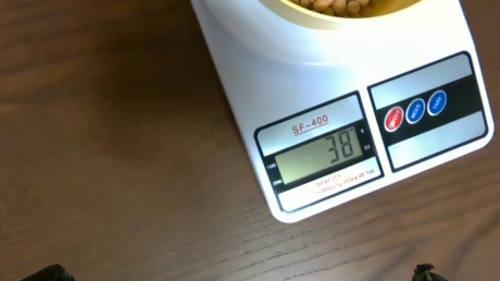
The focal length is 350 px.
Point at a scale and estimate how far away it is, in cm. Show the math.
Position in the image: (359, 101)
Endpoints: (229, 100), (463, 13)
Size in pixels = √((463 - 229)² + (100 - 13)²) = 250 px
Actual size ≈ 15.1 cm
Distance = focal length · actual size / size in pixels = 350 · 15.1 / 250 = 21.1 cm
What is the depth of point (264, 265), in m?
0.232
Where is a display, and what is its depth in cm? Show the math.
Position in the image: (330, 150)
Endpoints: (280, 170), (358, 140)
Size in pixels = √((358 - 280)² + (170 - 140)²) = 84 px
Actual size ≈ 5.1 cm
Distance = focal length · actual size / size in pixels = 350 · 5.1 / 84 = 21.2 cm
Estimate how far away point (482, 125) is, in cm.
21.9
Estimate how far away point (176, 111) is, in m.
0.226
